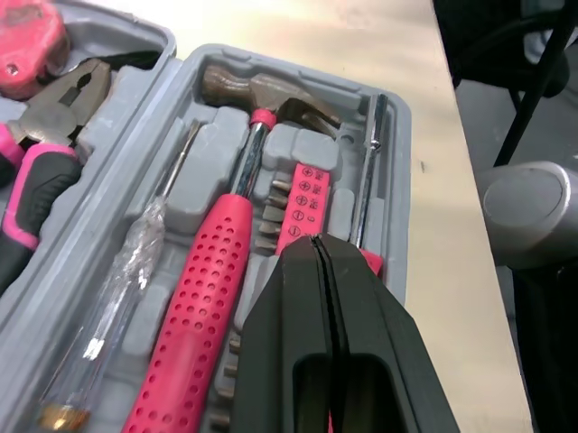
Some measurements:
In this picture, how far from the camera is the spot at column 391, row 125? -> Roughly 18.7 centimeters from the viewpoint.
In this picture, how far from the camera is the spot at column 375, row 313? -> Roughly 6.4 centimeters from the viewpoint.
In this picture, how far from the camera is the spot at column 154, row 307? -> Roughly 12.6 centimeters from the viewpoint.
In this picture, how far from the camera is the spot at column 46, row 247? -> Roughly 12.5 centimeters from the viewpoint.
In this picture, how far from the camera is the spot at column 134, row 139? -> Roughly 15.3 centimeters from the viewpoint.
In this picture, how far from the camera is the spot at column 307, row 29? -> Roughly 24.4 centimeters from the viewpoint.
